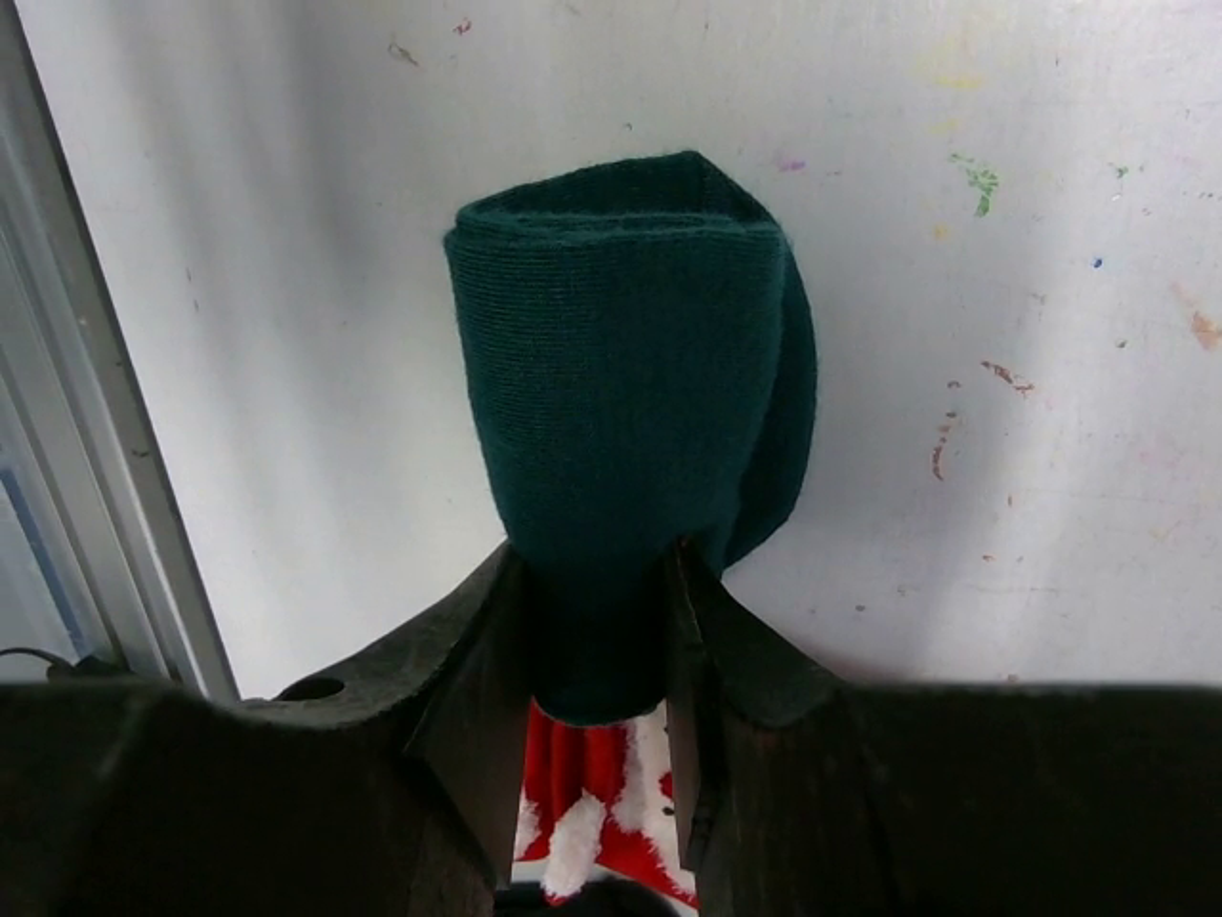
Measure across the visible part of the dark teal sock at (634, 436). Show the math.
True size ≈ 5.9 cm
Edges: (489, 469), (814, 397)
Apparent size = √((814 − 489)² + (469 − 397)²) = 333 px
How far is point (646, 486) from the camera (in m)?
0.122
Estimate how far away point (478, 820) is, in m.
0.084
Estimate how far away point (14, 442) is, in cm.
25.0
